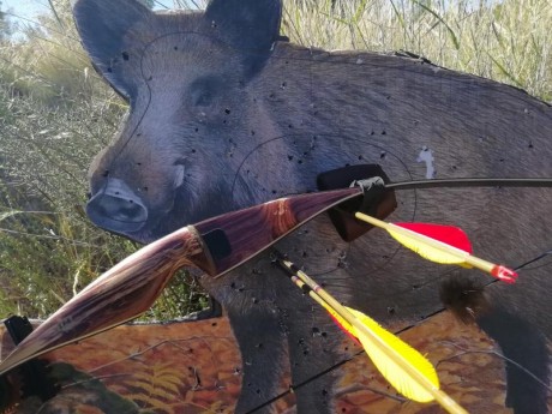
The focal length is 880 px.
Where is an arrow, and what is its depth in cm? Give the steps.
Position in the image: (381, 347)
Edges: (280, 258), (467, 412)
Size in pixels = √((467 − 280)² + (412 − 258)²) = 242 px
Real size ≈ 26.5 cm
Depth = focal length × real size ÷ size in pixels = 880 × 26.5 ÷ 242 = 96.4 cm
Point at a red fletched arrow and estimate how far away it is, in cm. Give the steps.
Position in the image: (441, 245)
Edges: (357, 213), (516, 275)
Size in pixels = √((516 − 357)² + (275 − 213)²) = 171 px
Real size ≈ 20.3 cm
Depth = focal length × real size ÷ size in pixels = 880 × 20.3 ÷ 171 = 104.5 cm
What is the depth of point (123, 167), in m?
1.198
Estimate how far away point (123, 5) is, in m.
1.190
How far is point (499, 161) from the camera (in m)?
1.247
